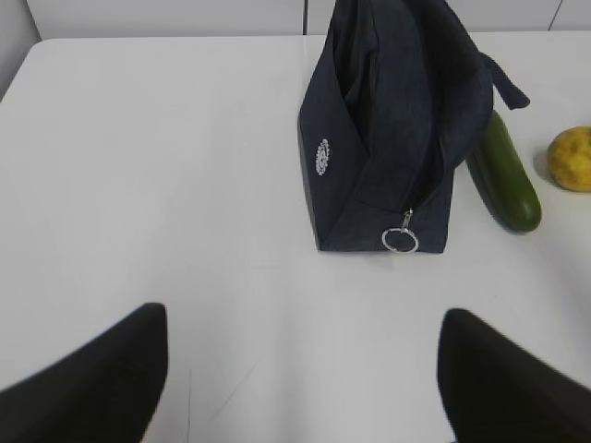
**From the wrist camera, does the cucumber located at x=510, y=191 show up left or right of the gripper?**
Right

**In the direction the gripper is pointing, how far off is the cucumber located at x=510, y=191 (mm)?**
236 millimeters

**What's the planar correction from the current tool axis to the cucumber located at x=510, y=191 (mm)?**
Right by 162 millimeters, down by 40 millimeters

